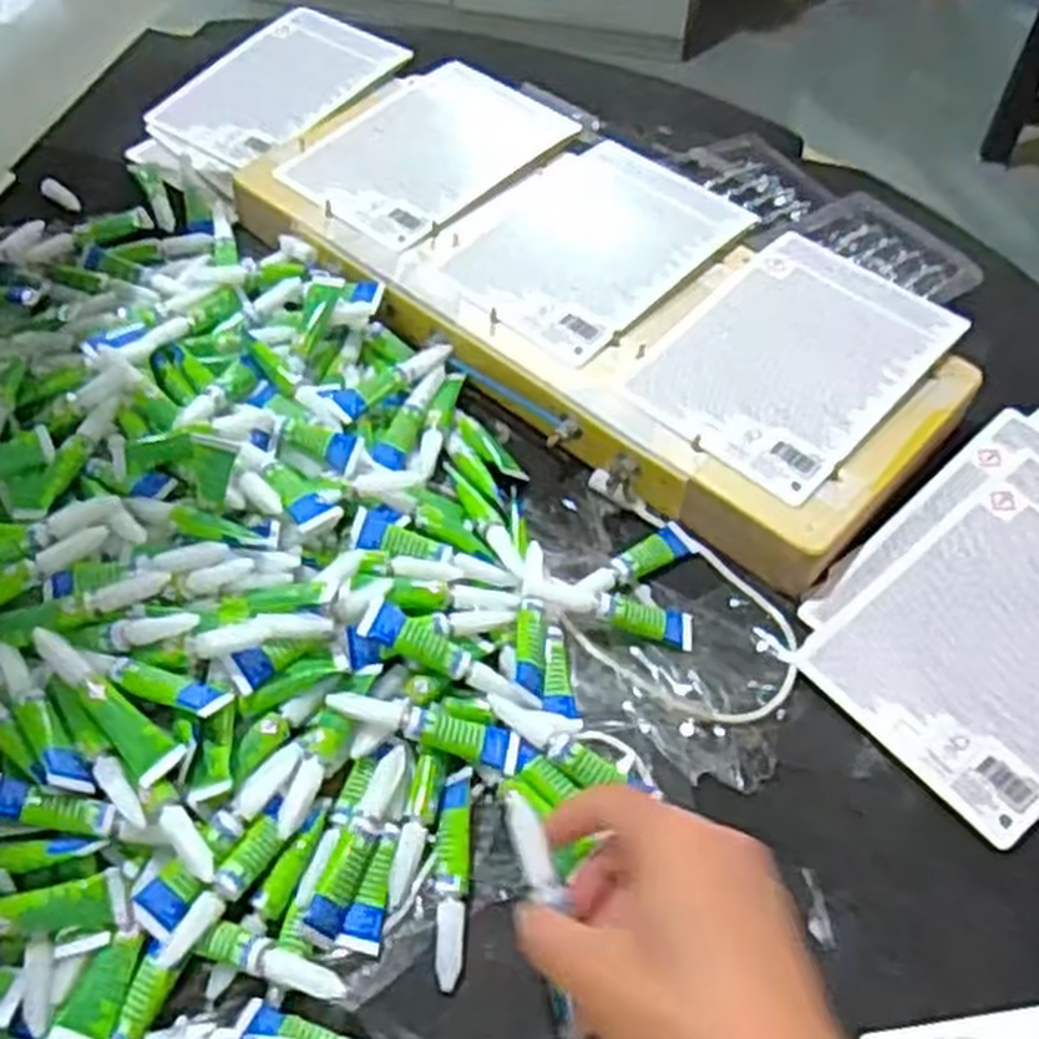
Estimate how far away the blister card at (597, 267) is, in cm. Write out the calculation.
Edge pixels: (437, 255), (757, 219)
True size ~ 18.7 cm
Size in the image = sqrt((757 - 437)**2 + (255 - 219)**2) = 322 px
Focal length ~ 1060 px
Distance = focal length * true size / size in the image = 1060 * 18.7 / 322 = 61.6 cm
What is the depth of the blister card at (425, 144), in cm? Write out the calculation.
Edge pixels: (275, 175), (577, 123)
True size ~ 19.5 cm
Size in the image = sqrt((577 - 275)**2 + (175 - 123)**2) = 306 px
Distance = focal length * true size / size in the image = 1060 * 19.5 / 306 = 67.5 cm
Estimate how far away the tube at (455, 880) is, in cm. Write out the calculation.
Edge pixels: (453, 772), (452, 993)
True size ~ 8.8 cm
Size in the image = sqrt((453 - 452)**2 + (993 - 772)**2) = 221 px
Distance = focal length * true size / size in the image = 1060 * 8.8 / 221 = 42.2 cm
